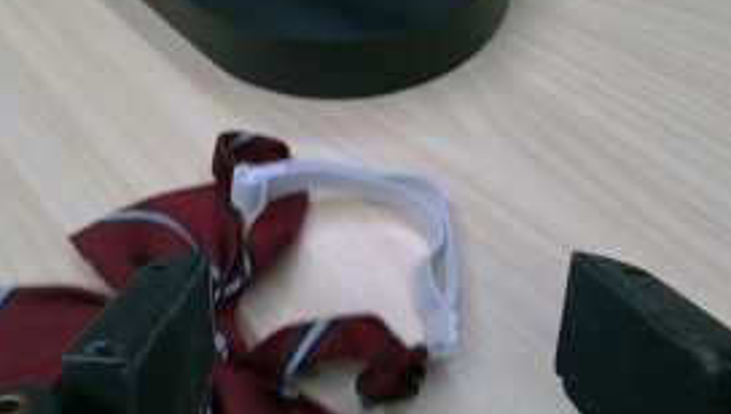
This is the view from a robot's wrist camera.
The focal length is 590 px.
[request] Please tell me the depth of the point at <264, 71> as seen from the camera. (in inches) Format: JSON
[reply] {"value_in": 9}
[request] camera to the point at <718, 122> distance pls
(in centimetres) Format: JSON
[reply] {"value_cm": 23}
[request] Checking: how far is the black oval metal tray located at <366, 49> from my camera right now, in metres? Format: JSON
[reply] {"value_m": 0.21}
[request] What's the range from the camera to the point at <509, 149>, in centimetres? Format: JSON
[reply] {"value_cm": 22}
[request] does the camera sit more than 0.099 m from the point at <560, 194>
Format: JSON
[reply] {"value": true}
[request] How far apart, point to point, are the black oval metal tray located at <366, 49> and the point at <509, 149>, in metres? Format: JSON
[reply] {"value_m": 0.06}
